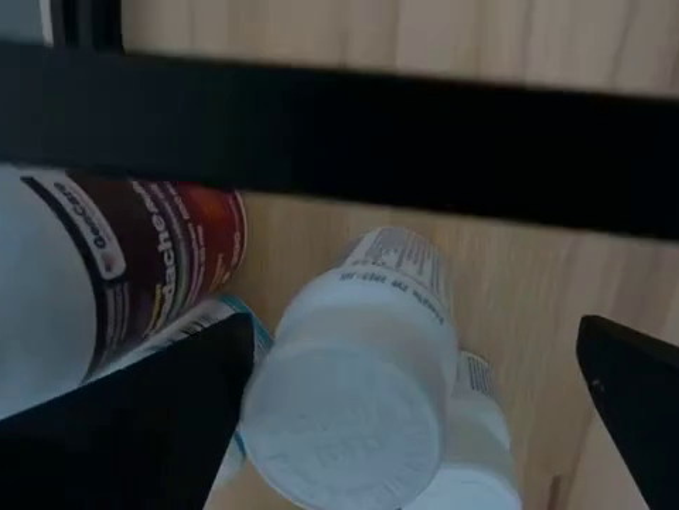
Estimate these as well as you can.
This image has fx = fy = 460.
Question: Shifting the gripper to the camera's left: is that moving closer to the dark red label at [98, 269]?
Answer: Yes

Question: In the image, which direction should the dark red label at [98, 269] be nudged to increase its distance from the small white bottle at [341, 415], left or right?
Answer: Left

